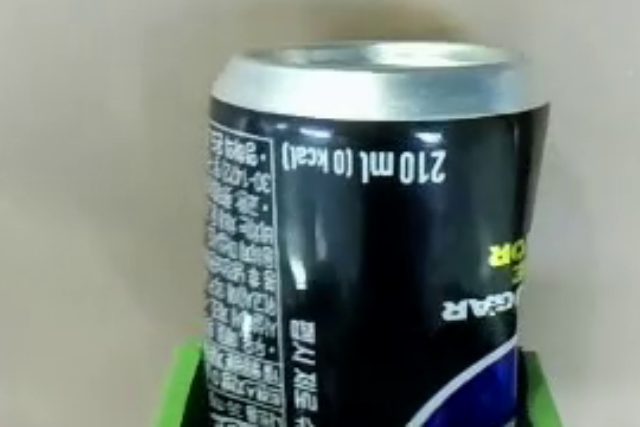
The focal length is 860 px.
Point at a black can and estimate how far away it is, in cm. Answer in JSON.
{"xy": [373, 164], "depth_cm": 11.2}
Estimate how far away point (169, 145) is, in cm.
16.2
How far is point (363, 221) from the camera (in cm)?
11.4
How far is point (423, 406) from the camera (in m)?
0.120
